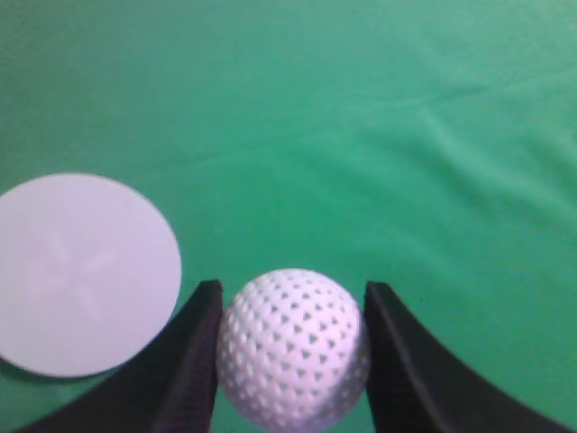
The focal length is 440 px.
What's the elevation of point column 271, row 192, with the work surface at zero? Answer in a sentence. It's 0 mm up.
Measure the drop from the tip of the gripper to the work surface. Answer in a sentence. I'd estimate 146 mm.
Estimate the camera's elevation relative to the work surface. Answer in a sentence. The camera is at 268 mm.
